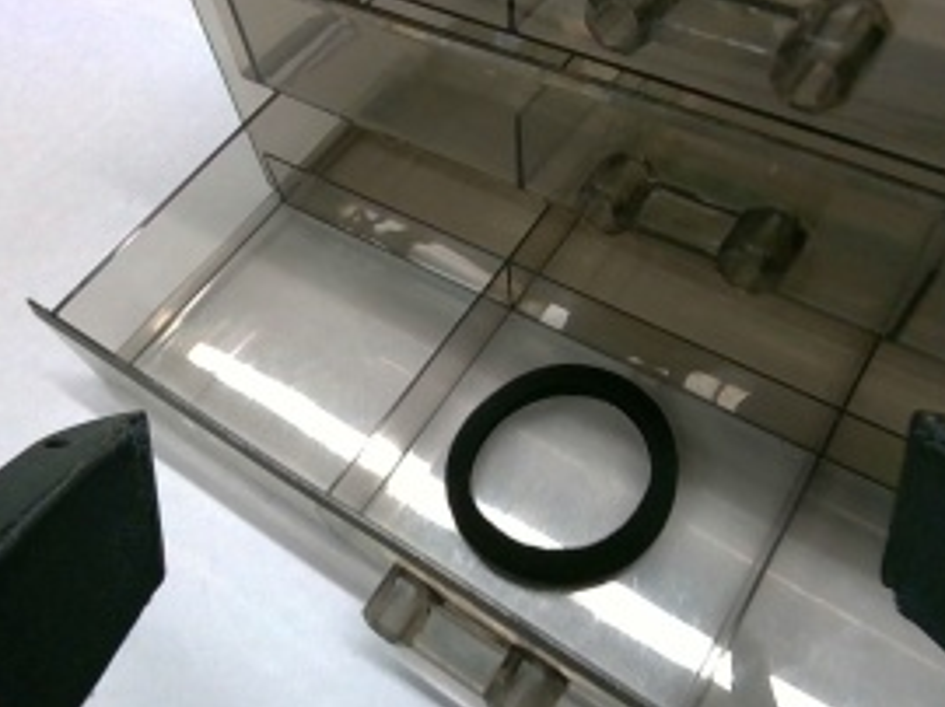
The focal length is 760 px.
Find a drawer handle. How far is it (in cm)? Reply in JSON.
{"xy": [824, 50], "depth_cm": 8.5}
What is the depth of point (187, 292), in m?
0.193
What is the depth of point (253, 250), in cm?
20.0
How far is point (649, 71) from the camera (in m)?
0.111
